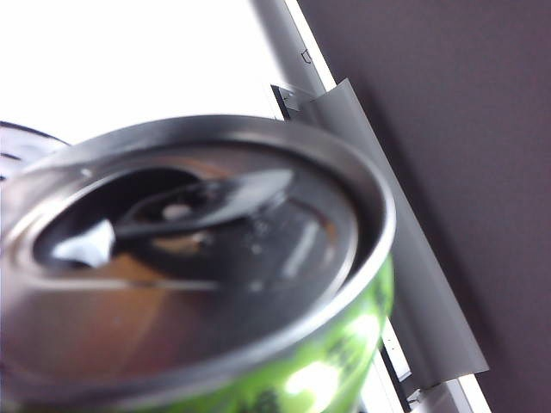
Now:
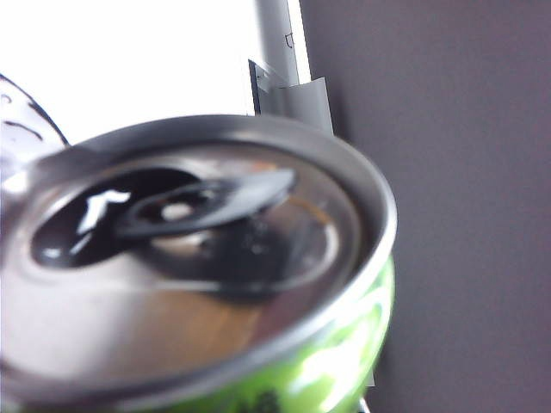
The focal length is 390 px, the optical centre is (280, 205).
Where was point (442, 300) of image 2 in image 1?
[538, 263]
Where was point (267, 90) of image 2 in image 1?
[297, 108]
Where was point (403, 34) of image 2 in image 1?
[413, 12]
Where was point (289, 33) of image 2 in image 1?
[304, 51]
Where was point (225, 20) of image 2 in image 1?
[240, 57]
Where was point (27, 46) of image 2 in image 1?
[75, 128]
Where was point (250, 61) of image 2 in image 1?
[272, 86]
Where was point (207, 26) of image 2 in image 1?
[225, 67]
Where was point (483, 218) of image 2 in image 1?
out of view
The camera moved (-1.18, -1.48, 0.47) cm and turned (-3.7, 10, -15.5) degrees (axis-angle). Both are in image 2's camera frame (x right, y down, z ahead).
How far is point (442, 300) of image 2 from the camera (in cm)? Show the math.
In image 1: (538, 263)
Lens distortion: small
Corrected for the turn = (538, 263) rotated by (3.7, -10, 15.5) degrees = (429, 285)
Shift in y = 285 - 300 = -15 px
Pixels from centre = 285 - 205 = 80 px
Depth = (focal length * move down - pixels from centre * move ahead) / shift = (390 * (-1.48) - 80 * 0.47) / (-15) = (-577.2 - 37.6) / (-15) = -614.8 / (-15) = 41.0 cm
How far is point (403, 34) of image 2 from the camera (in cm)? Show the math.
In image 1: (413, 12)
Lens distortion: small
Corrected for the turn = (413, 12) rotated by (3.7, -10, 15.5) degrees = (392, 25)
Shift in x = 392 - 403 = -11 px
Pixels from centre = 392 - 280 = 112 px
Depth = (focal length * move right - pixels from centre * move ahead) / shift = (390 * (-1.18) - 112 * 0.47) / (-11) = (-460.2 - 52.64) / (-11) = -512.84 / (-11) = 46.6 cm
